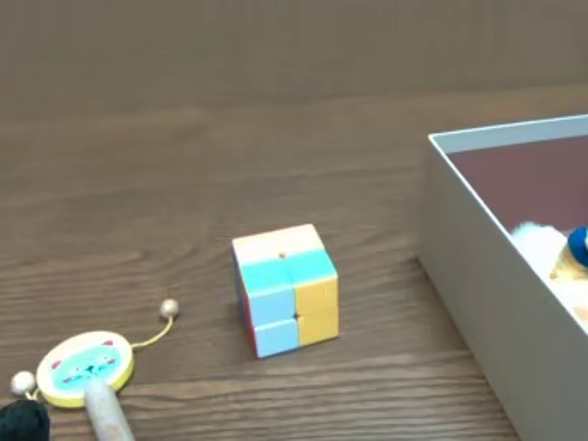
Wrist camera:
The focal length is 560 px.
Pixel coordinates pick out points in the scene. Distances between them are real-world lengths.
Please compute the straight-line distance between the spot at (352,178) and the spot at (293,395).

0.222 m

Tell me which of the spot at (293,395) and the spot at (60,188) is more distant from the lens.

The spot at (60,188)

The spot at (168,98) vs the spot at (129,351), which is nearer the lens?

The spot at (129,351)

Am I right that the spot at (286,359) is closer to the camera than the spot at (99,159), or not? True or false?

True

